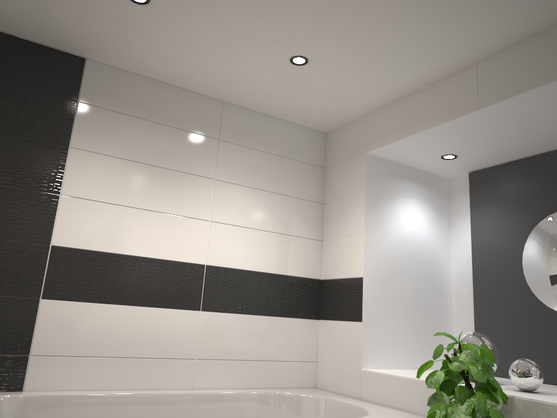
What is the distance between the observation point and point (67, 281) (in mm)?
2585

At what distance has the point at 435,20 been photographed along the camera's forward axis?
90.8 inches

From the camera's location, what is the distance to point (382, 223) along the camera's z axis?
10.7 feet

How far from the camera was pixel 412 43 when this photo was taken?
98.5 inches

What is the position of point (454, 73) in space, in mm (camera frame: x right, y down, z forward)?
(1007, -683, 2758)

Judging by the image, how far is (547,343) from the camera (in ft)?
9.27

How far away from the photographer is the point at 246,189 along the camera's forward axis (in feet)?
10.7

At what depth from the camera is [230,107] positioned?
333 cm

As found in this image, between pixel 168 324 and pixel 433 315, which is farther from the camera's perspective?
pixel 433 315

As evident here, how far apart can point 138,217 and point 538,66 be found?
89.4 inches

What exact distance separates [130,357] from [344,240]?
154 cm

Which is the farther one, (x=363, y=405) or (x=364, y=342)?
(x=364, y=342)

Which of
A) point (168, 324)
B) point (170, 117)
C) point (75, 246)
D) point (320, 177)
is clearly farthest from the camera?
point (320, 177)

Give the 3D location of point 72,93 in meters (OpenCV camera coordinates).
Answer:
(-1.19, -0.57, 2.78)

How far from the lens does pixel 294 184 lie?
3.49 meters

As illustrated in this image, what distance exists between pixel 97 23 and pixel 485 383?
2.51 metres

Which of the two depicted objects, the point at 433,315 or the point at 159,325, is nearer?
the point at 159,325

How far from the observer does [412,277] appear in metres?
3.31

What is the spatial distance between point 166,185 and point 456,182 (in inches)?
84.5

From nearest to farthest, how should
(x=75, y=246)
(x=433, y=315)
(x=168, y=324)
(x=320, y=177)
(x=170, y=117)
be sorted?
(x=75, y=246), (x=168, y=324), (x=170, y=117), (x=433, y=315), (x=320, y=177)

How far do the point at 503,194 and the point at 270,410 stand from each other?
2.07m

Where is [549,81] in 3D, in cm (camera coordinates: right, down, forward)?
(126, -52, 225)

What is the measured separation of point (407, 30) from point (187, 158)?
5.00ft
